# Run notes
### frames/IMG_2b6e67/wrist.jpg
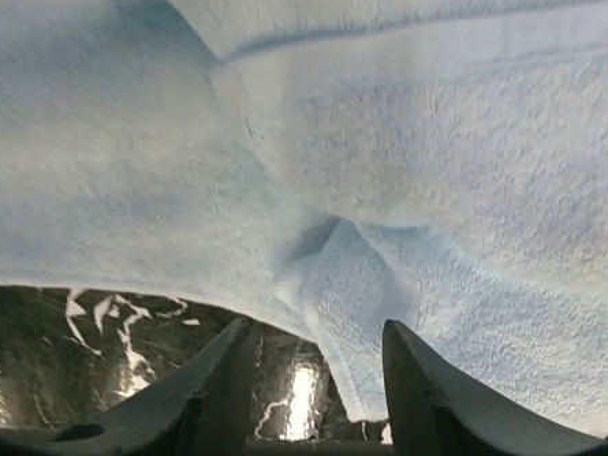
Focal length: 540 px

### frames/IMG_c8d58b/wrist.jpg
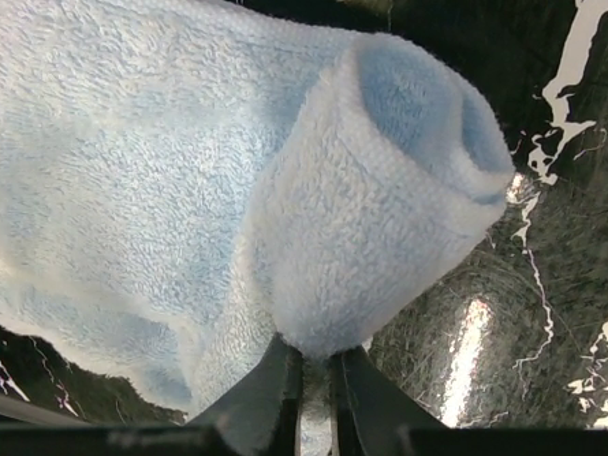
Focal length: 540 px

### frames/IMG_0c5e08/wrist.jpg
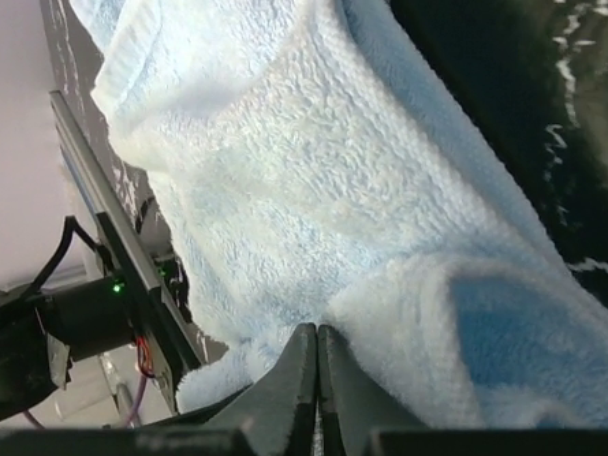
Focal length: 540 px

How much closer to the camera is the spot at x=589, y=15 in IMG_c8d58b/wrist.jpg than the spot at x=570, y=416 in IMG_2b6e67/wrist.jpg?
7.5 cm.
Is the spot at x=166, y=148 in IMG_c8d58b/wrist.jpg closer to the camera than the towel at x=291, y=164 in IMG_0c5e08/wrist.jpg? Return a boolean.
False
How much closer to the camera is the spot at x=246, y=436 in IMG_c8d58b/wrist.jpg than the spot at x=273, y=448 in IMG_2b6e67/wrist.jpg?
17.6 cm.
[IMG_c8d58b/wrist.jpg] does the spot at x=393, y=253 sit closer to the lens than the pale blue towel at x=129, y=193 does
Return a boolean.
True
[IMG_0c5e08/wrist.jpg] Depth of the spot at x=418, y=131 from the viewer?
Around 10.3 cm.
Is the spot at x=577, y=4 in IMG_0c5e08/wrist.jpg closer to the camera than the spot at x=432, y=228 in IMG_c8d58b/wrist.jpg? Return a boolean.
True
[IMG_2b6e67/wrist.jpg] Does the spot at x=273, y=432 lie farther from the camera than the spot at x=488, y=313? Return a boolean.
True
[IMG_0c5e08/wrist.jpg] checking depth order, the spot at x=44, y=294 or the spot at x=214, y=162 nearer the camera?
The spot at x=214, y=162.
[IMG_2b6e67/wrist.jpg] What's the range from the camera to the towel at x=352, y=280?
Around 19.0 cm.
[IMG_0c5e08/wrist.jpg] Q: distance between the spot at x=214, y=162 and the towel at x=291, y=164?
Around 3.8 cm.
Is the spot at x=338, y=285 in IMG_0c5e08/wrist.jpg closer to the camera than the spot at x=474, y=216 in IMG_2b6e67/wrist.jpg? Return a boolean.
True
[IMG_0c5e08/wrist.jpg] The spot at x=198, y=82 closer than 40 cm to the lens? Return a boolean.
True
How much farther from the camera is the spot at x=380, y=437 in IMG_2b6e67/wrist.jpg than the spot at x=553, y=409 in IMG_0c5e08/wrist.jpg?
15.9 cm.
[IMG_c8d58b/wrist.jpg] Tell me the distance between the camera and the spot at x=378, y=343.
Around 19.0 cm.
